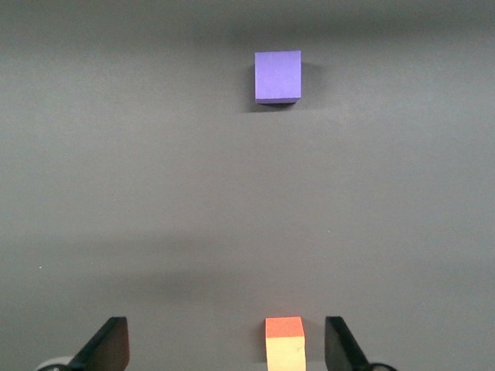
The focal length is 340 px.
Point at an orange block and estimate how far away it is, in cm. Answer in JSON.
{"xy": [285, 344], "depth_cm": 53.0}
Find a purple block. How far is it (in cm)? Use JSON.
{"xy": [278, 77], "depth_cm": 45.9}
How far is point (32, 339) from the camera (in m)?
0.615
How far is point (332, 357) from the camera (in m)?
0.136
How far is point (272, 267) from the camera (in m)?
0.564
